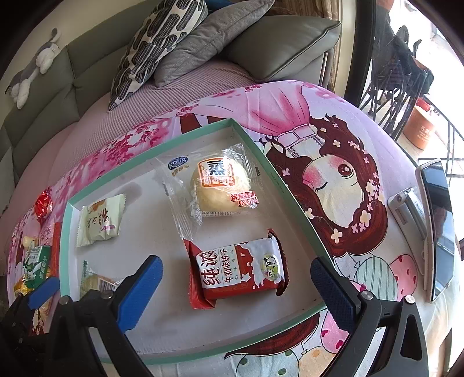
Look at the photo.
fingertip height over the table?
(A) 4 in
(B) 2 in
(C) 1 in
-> (C) 1 in
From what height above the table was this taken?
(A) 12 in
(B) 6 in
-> (B) 6 in
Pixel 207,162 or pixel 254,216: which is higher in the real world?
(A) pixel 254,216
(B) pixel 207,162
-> (B) pixel 207,162
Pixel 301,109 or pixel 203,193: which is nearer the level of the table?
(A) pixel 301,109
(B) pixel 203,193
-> (A) pixel 301,109
